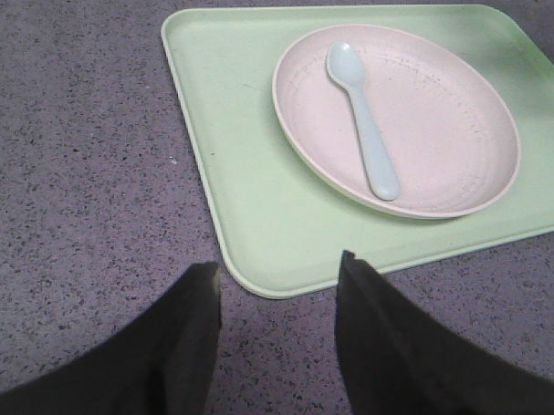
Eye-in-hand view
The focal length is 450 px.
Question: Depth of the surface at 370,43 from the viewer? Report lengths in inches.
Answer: Depth: 16 inches.

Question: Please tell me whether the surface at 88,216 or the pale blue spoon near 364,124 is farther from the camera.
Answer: The pale blue spoon near 364,124 is the farther one.

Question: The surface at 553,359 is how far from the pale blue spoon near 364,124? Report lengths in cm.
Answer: 20 centimetres or so.

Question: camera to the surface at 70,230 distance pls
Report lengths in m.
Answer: I'd say 0.27 metres.

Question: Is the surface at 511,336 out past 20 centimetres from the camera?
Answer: yes

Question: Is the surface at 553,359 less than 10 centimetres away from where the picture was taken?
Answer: no

